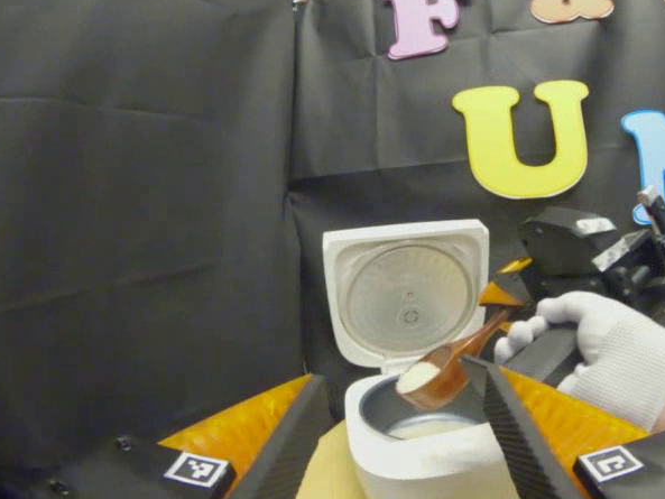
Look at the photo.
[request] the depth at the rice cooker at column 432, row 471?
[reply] 0.315 m
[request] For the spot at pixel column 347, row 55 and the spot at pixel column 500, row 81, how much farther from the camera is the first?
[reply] 0.227 m
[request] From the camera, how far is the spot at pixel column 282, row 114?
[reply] 1.059 m
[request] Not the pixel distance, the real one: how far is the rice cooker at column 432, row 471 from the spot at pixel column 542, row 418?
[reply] 0.308 m
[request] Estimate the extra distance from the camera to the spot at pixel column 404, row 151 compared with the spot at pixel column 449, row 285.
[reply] 0.385 m
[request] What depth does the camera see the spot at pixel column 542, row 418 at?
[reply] 0.095 m
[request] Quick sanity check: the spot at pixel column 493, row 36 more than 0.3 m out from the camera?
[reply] Yes
